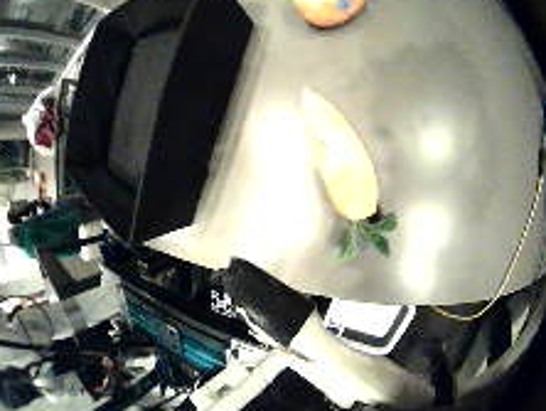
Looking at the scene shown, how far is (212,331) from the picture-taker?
0.936ft

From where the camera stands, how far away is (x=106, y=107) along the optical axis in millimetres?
316

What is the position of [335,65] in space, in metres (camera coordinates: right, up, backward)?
(0.100, 0.192, -0.221)

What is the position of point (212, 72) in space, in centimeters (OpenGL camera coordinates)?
(-7.2, 18.1, -20.4)

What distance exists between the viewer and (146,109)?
1.037ft

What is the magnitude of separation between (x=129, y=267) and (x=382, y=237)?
93.0 cm

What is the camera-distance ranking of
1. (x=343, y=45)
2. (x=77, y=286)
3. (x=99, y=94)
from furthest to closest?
1. (x=77, y=286)
2. (x=99, y=94)
3. (x=343, y=45)

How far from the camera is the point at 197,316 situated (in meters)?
0.317

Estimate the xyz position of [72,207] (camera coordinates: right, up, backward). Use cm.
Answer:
(-215.9, -6.4, -125.8)

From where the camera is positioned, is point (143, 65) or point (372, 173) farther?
point (143, 65)

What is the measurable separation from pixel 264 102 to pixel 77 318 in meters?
0.643

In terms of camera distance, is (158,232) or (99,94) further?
(99,94)

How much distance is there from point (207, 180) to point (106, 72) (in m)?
0.415

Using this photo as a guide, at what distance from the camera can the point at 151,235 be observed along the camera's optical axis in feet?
0.749

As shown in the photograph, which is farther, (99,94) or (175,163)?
(99,94)

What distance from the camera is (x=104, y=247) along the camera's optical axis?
1042mm

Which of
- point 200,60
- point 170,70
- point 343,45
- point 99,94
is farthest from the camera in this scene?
point 99,94

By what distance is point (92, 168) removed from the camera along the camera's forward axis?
0.339m

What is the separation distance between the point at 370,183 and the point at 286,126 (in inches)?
5.36

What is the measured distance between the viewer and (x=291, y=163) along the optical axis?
26.2 cm

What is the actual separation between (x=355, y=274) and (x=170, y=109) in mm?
324

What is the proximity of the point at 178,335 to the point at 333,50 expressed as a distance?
0.584 meters

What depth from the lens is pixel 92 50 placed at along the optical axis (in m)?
0.201
